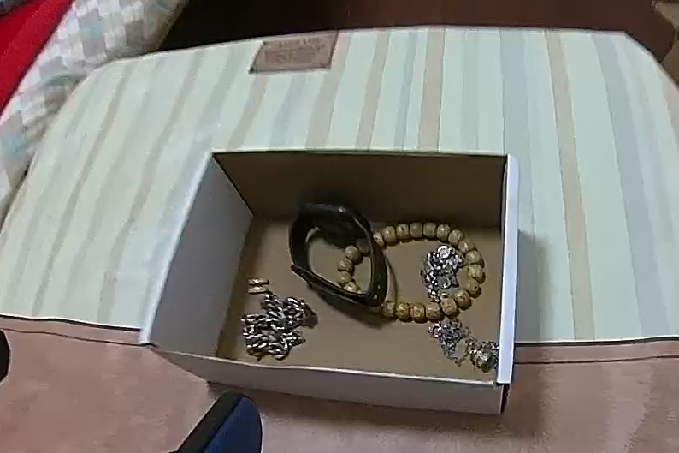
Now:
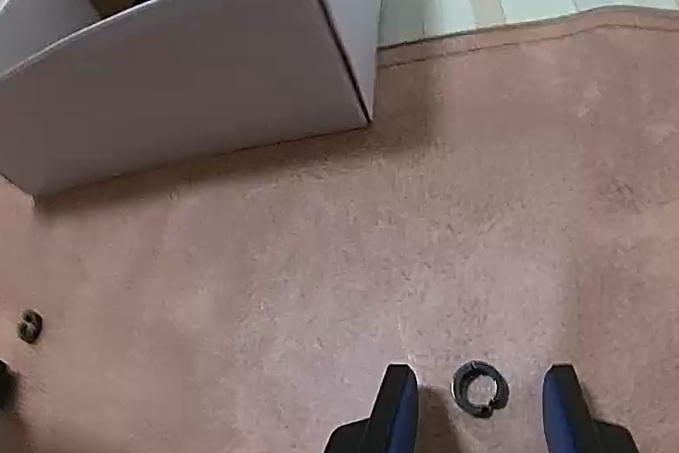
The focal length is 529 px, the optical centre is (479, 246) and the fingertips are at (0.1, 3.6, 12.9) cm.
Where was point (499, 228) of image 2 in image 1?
out of view
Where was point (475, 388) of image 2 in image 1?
out of view
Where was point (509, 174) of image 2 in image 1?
out of view
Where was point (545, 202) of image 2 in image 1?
out of view
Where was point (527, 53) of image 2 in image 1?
[605, 371]
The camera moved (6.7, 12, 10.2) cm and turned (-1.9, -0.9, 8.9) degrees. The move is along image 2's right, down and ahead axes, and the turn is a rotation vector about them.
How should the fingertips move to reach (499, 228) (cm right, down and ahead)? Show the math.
Match in image 1: out of view, so can't triangulate
Depth ≈ 15.3 cm
Right of the camera = (x − centre x) × depth ÷ focal length = (499 − 479) × 15.3 ÷ 529 = 0.6 cm
Down from the camera = (y − centre y) × depth ÷ focal length = (228 − 246) × 15.3 ÷ 529 = -0.5 cm
Offset = (right, down, depth) − fingertips = (0.6, -0.5, 15.3) − (0.1, 3.6, 12.9) = (0.5, -4.1, 2.4) cm
Between the fingers? no
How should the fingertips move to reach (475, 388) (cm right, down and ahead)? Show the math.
Match in image 1: out of view, so can't triangulate
Depth ≈ 13.3 cm
Right of the camera = (x − centre x) × depth ÷ focal length = (475 − 479) × 13.3 ÷ 529 = -0.1 cm
Down from the camera = (y − centre y) × depth ÷ focal length = (388 − 246) × 13.3 ÷ 529 = 3.6 cm
Offset = (right, down, depth) − fingertips = (-0.1, 3.6, 13.3) − (0.1, 3.6, 12.9) = (-0.2, 0.0, 0.4) cm
Between the fingers? yes
